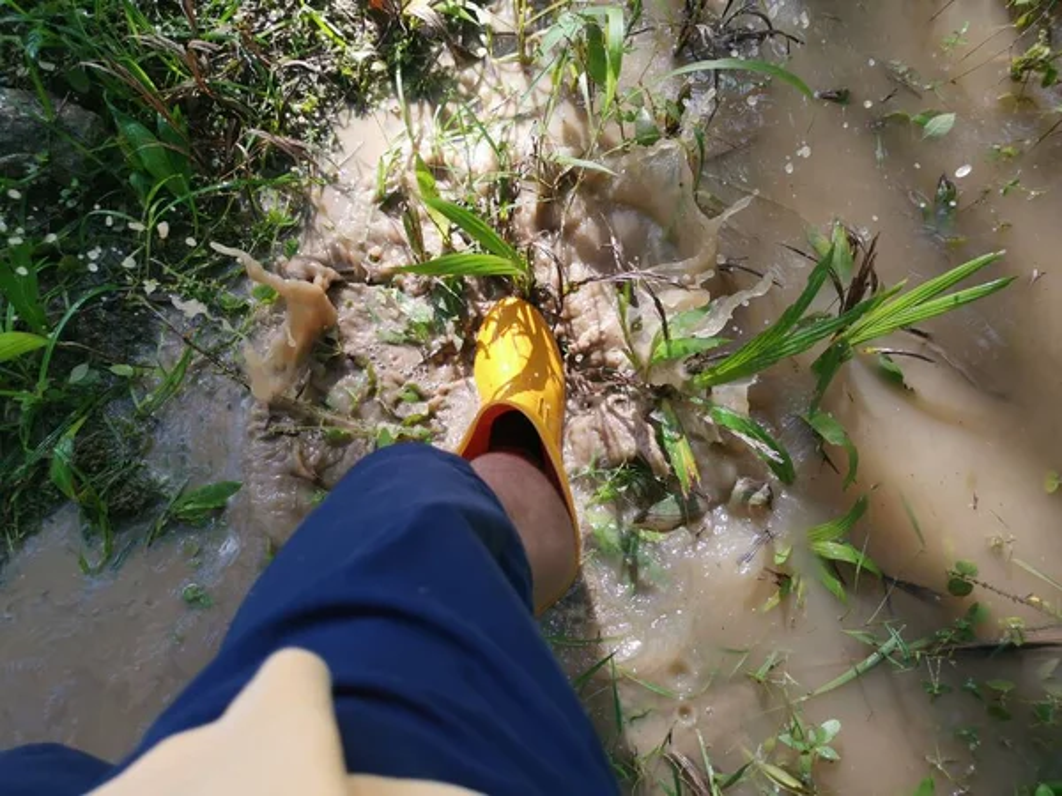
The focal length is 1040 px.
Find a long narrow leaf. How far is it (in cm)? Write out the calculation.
Position in the image: (930, 310)
Edge pixels: (850, 338), (1015, 278)
Size in pixels = √((1015 − 850)² + (338 − 278)²) = 176 px
Physical size ≈ 14.8 cm
Depth = focal length × physical size / size in pixels = 1040 × 14.8 / 176 = 87.5 cm
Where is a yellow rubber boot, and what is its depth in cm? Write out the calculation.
Position in the image: (521, 390)
Edge pixels: (500, 301), (560, 595)
Size in pixels = √((560 − 500)² + (595 − 301)²) = 300 px
Physical size ≈ 28.1 cm
Depth = focal length × physical size / size in pixels = 1040 × 28.1 / 300 = 97.4 cm
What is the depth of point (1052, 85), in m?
1.07
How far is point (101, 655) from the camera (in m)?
0.94
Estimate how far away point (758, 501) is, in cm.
95.8
